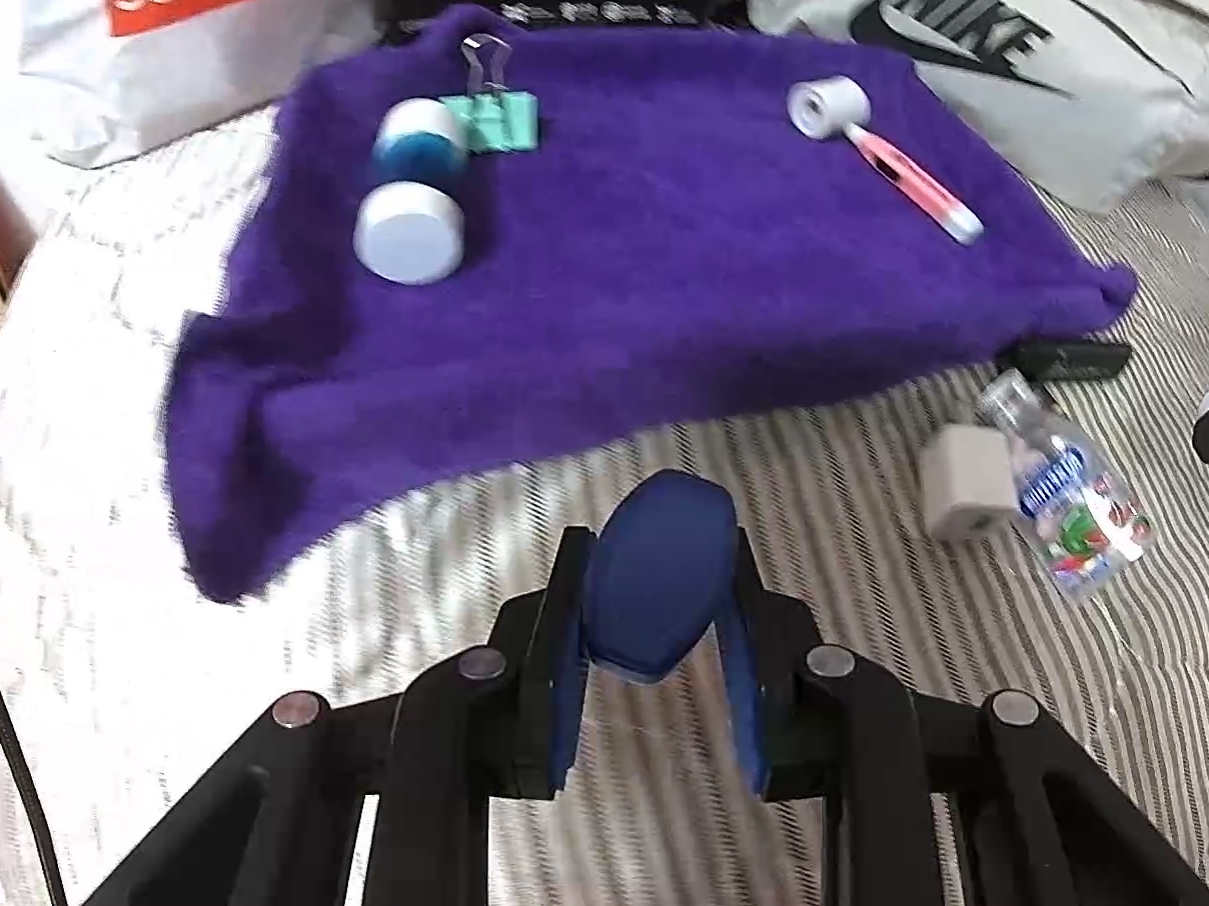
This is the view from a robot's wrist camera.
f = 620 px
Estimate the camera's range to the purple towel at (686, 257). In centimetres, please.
Looks like 23.4 centimetres.
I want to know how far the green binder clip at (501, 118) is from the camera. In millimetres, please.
About 252 millimetres.
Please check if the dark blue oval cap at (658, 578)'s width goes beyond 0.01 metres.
Yes
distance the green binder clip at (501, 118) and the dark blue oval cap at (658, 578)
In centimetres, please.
23.0 centimetres or so.
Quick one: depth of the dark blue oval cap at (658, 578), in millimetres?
It's about 93 millimetres away.
